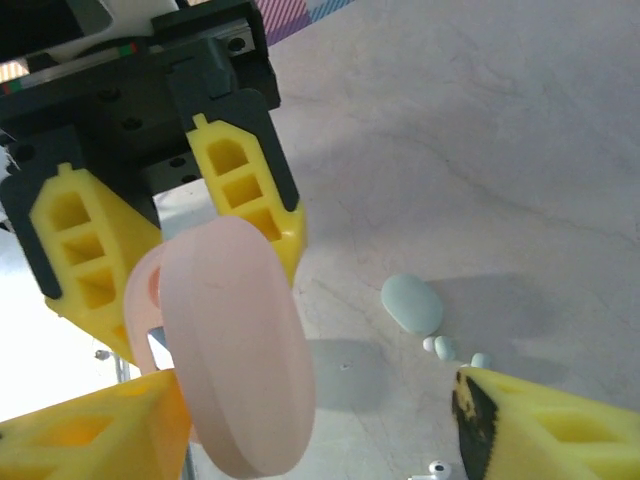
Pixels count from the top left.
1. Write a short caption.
Yellow grippers at work above a pale surface.
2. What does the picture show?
Yellow and black gripper fingers, a pale pink rounded object and a few small items appear over a light, marbled surface.
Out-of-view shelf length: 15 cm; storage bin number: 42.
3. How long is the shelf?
The shelf is 15 cm long.
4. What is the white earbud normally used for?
It is normally used for listening to audio.
5. Depth estimate for the point at pixel <411, 303>, please. Measure in meters.
0.339 m
